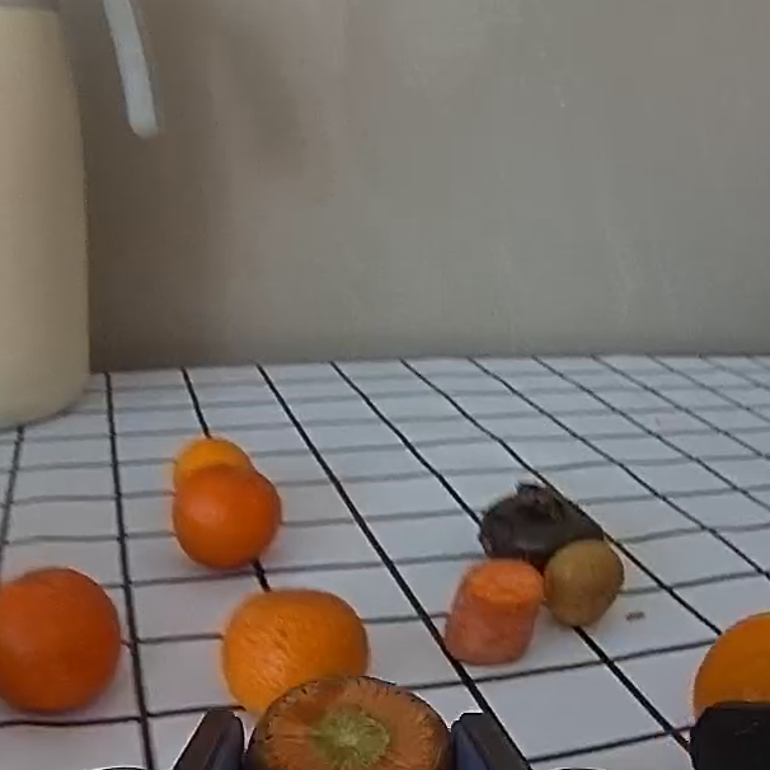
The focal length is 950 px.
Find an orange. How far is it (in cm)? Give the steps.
Position in the image: (48, 635)
Endpoints: (47, 568), (47, 712)
Span in the image = 712 - 568 = 144 px
True span ≈ 3.9 cm
Depth = focal length * true span / span in the image = 950 * 3.9 / 144 = 25.7 cm
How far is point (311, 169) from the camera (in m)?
0.596
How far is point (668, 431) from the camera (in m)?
0.515
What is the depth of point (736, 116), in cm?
65.4
